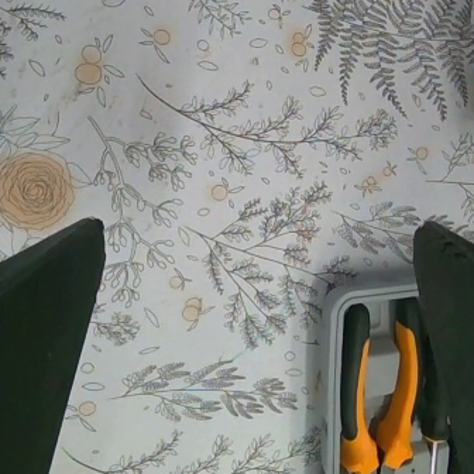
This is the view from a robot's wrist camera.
| the floral cloth near column 202, row 33 side relative to gripper (left/right) | left |
| distance camera to the pliers near column 368, row 456 | 32.5 centimeters |
| the pliers near column 368, row 456 left/right of gripper | right |
| the floral cloth near column 202, row 33 forward offset from the gripper tips along the tool axis | 16.1 centimeters |
